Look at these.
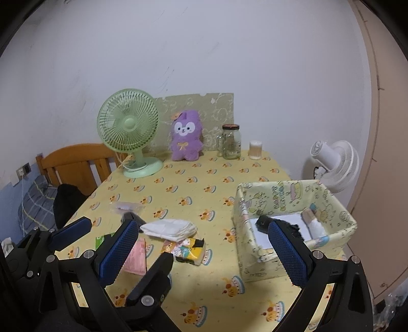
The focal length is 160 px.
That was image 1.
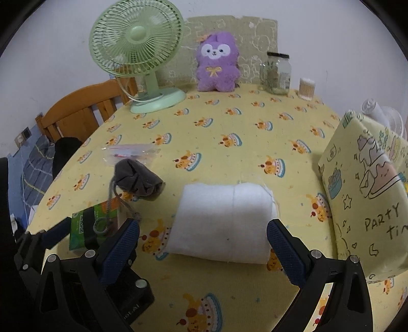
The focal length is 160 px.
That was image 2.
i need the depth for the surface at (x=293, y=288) 9.3 centimetres
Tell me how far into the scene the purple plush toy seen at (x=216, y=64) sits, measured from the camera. 38.2 centimetres
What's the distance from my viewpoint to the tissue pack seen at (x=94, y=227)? 12.4 centimetres
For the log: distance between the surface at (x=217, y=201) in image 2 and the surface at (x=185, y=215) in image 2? 3.1 centimetres
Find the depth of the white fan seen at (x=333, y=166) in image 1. 57.0 centimetres
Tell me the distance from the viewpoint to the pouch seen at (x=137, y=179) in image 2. 15.3 centimetres
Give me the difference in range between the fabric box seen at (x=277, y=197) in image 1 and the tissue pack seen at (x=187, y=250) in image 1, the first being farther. 5.0 centimetres
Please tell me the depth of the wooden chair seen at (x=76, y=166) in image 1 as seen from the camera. 78.2 centimetres
